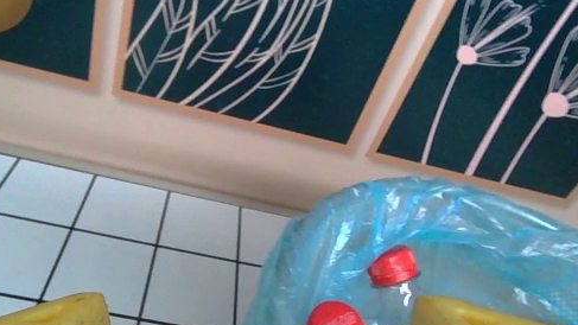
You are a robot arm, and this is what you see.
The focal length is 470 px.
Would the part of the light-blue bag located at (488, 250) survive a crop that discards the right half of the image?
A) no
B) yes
A
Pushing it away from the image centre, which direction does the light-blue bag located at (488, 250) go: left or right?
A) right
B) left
A
